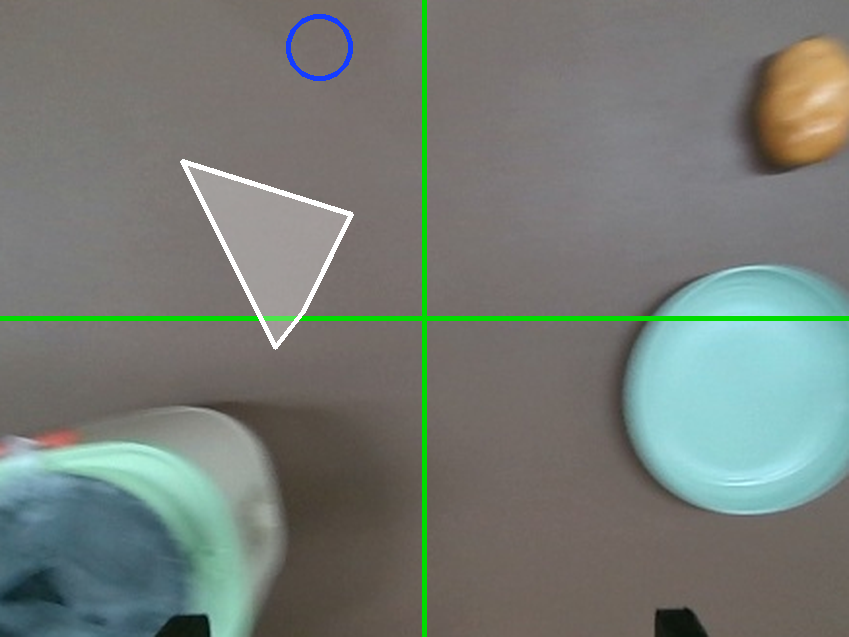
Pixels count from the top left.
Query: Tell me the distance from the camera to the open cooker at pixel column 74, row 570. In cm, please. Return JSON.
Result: {"answer_cm": 37.8}
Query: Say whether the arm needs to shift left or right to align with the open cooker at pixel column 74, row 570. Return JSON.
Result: {"answer": "left"}
